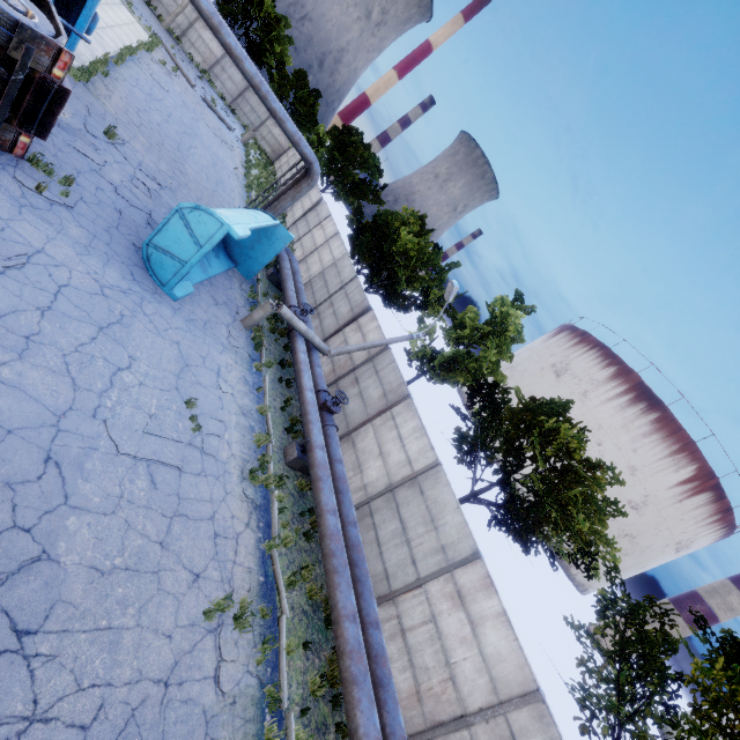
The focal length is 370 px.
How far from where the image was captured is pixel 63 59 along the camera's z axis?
7457 millimetres

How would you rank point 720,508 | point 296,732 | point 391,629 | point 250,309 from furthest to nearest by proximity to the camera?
point 720,508 > point 250,309 > point 391,629 > point 296,732

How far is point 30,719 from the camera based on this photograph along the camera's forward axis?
13.7 feet

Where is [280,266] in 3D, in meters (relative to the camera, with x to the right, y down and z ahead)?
(-4.50, -5.20, 18.59)

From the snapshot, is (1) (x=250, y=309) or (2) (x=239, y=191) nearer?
(1) (x=250, y=309)

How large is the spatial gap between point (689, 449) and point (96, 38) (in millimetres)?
87014

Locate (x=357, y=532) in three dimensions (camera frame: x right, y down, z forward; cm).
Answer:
(-33, 440, 1003)

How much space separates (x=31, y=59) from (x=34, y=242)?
3348mm

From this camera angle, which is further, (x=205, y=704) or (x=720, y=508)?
(x=720, y=508)

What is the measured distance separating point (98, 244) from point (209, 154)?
1633 centimetres

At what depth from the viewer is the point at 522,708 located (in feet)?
26.0

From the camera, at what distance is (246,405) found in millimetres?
11188

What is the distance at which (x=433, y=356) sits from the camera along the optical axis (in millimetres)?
20906

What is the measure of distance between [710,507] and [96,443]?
90.4 metres

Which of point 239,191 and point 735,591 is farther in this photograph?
point 735,591

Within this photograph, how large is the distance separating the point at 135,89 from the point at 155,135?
11.2ft

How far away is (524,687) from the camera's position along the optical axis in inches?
318

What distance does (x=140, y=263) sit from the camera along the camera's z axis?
1055 centimetres

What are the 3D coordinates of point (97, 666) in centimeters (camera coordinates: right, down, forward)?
(-362, 395, 492)

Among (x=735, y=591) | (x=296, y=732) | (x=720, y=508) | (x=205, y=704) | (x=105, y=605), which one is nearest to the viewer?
(x=105, y=605)

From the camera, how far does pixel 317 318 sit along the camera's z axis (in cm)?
1991

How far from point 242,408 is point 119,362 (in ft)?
11.7

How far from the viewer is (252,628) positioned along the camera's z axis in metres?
7.21
